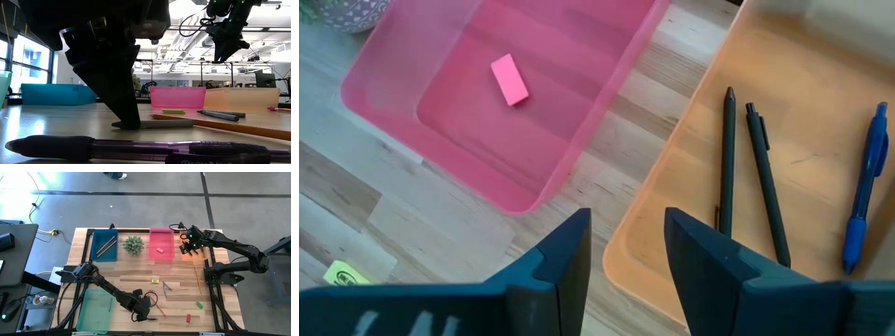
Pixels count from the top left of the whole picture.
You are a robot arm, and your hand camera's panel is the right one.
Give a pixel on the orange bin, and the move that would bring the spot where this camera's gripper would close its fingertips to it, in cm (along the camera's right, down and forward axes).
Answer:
[709,186], offset (8.4, -0.3, 15.7)

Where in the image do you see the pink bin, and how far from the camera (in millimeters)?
(457,121), 297 millimeters

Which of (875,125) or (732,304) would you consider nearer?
(732,304)

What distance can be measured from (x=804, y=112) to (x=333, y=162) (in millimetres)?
456

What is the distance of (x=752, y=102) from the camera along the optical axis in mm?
268

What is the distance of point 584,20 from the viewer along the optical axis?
0.961 ft

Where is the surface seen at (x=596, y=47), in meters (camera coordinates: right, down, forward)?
(-0.005, -0.116, 0.289)

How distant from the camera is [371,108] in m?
0.26

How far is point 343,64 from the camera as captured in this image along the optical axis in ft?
1.04

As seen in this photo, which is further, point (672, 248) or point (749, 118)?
point (749, 118)

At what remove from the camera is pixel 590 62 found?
0.29 m

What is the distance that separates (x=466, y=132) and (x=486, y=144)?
0.02m

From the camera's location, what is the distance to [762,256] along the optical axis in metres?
0.07

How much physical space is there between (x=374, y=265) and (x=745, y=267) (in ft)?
1.14

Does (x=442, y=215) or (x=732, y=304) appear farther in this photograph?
(x=442, y=215)

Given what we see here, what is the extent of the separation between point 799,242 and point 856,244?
0.04 metres

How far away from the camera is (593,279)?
270 millimetres

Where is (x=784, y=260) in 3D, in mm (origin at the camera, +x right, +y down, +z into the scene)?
(151, 75, 247)

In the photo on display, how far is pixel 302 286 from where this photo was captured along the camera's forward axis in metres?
0.30
